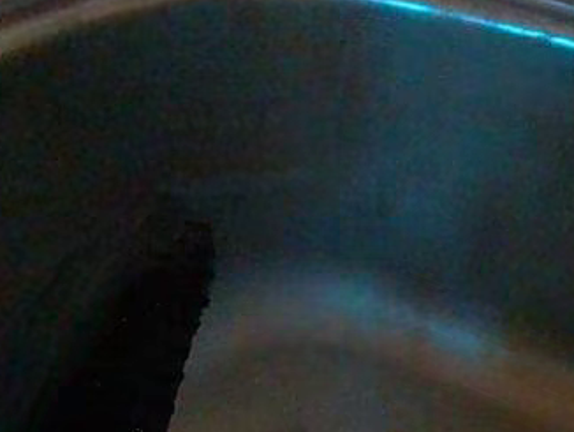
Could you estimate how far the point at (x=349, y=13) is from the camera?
11.2 inches

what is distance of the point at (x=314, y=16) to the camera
11.3 inches

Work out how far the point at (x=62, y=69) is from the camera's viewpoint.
9.8 inches

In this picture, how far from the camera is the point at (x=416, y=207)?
12.7 inches

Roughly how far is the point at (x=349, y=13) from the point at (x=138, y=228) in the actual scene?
8.7 inches

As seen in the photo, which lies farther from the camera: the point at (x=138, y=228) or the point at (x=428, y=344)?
the point at (x=428, y=344)

